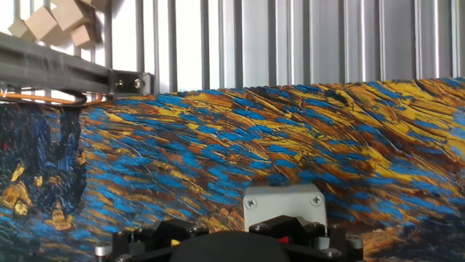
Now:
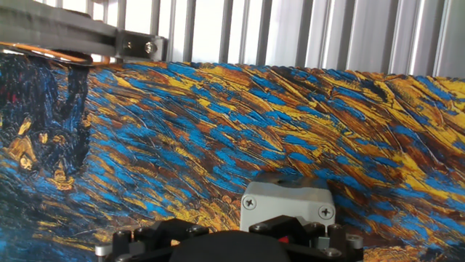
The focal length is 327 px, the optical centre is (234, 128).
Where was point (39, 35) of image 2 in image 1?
[52, 76]
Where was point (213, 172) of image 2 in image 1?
[209, 189]
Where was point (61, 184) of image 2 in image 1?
[60, 224]
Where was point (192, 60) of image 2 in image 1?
[179, 90]
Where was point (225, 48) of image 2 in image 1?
[206, 77]
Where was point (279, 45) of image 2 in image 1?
[253, 69]
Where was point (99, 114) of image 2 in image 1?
[94, 150]
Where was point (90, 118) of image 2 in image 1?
[85, 155]
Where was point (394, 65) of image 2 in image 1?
[349, 75]
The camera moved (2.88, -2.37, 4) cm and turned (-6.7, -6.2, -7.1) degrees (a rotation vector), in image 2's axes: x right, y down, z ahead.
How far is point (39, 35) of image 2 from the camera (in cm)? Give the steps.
Match in image 1: (52, 76)
Lens distortion: small
Corrected for the turn = (52, 76) rotated by (6.7, 6.2, 7.1) degrees = (101, 20)
Disparity in x = 101 - 39 = 62 px
Pixels from centre = 101 - 234 = -133 px
Depth = (focal length * move right - pixels from centre * move ahead) / disparity = (327 * 2.88 - (-133) * 4) / 62 = (941.76 - (-532)) / 62 = 1473.76 / 62 = 23.8 cm
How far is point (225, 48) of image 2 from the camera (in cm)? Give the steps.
Match in image 1: (206, 77)
Lens distortion: small
Corrected for the turn = (206, 77) rotated by (6.7, 6.2, 7.1) degrees = (250, 36)
Disparity in x = 250 - 225 = 25 px
Pixels from centre = 250 - 234 = 16 px
Depth = (focal length * move right - pixels from centre * move ahead) / disparity = (327 * 2.88 - 16 * 4) / 25 = (941.76 - 64) / 25 = 877.76 / 25 = 35.1 cm
